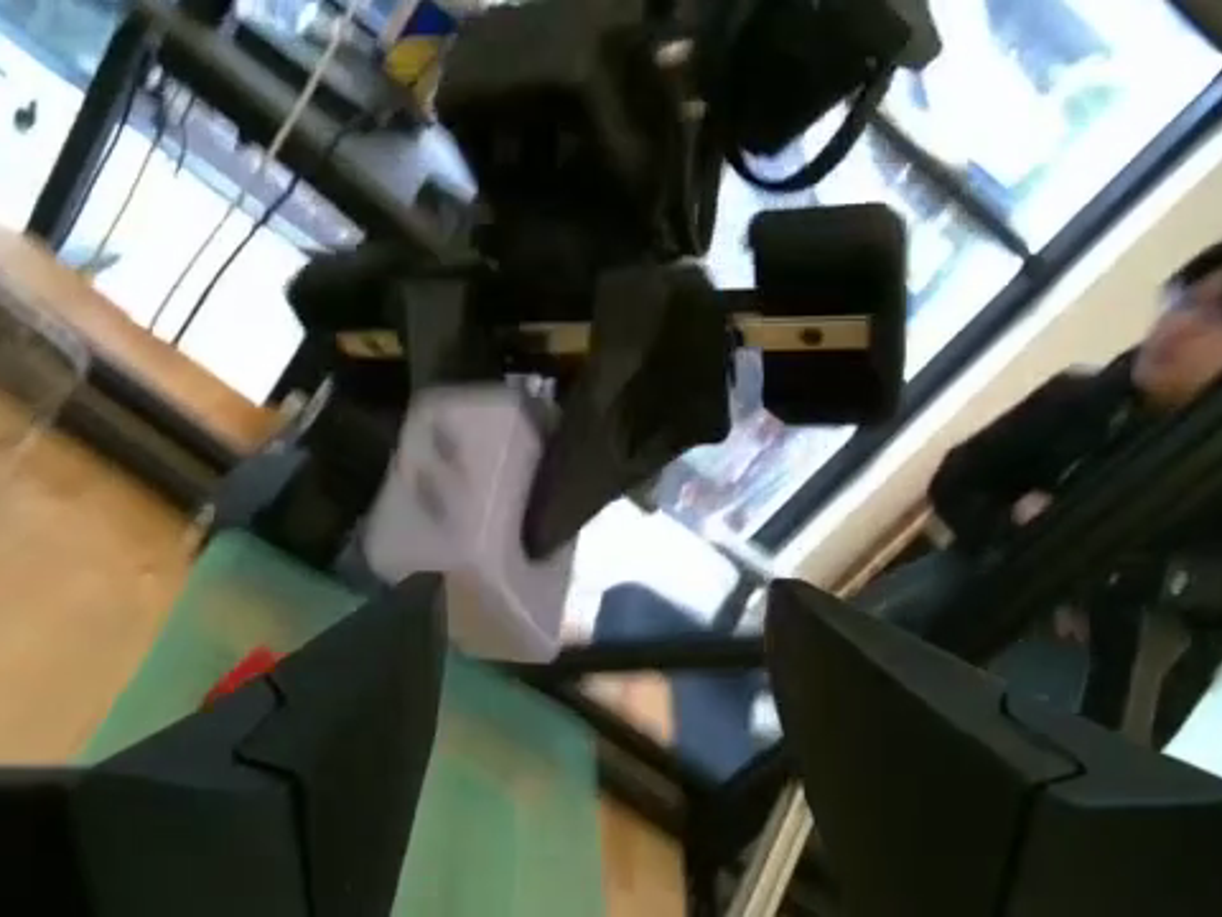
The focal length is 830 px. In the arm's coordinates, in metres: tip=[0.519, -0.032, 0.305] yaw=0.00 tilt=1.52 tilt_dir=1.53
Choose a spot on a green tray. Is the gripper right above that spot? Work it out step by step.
Green tray: at (505, 829)
Spot straight below the gripper: below the picture
Gap right in the picture: about 0.189 m
Gap up in the picture: about 0.278 m
Picture right, in the arm's axes = (cos(yaw), sin(yaw)) = (cos(0.00), sin(0.00)) = (1.000, 0.000)
Picture up, in the arm's axes = (-sin(yaw), cos(yaw)) = (0.000, 1.000)
Move = gap right * picture right + gap up * picture up = 0.189 * (1.000, 0.000) + 0.278 * (0.000, 1.000) = (0.189, 0.278) m
Target = tip + move = (0.519, -0.032) + (0.189, 0.278) = (0.708, 0.246) m
Distance to move = sqrt(0.189^2 + 0.278^2) = 0.336 m
Lined up (within 0.02 m)? 0.336 >= 0.02, so no
